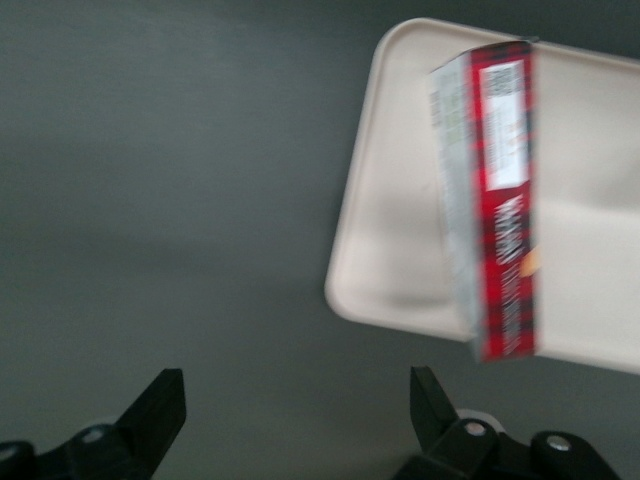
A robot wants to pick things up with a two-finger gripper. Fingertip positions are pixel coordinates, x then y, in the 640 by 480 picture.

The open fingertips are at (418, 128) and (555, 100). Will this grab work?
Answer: No

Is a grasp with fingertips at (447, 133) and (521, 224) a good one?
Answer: No

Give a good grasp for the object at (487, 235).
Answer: [[429, 221], [545, 201]]

